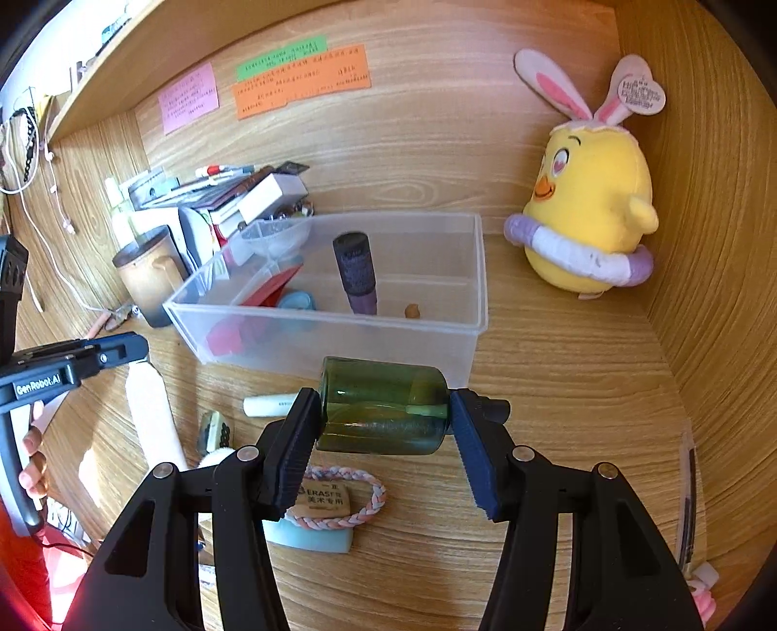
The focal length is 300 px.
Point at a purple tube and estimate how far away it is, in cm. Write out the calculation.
Position in the image: (356, 272)
Endpoints: (340, 277), (374, 271)
Apparent span = sqrt((374 - 340)**2 + (277 - 271)**2) = 35 px
True span ~ 2.6 cm
Distance = focal length * true span / apparent span = 300 * 2.6 / 35 = 22.3 cm
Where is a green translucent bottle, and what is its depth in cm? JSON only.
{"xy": [384, 405], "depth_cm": 10.9}
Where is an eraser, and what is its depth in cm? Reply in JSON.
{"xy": [320, 500], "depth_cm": 14.1}
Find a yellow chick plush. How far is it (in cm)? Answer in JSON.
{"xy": [587, 214], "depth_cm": 19.2}
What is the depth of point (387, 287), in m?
0.318
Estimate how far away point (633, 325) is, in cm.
22.2
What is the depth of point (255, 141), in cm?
36.1
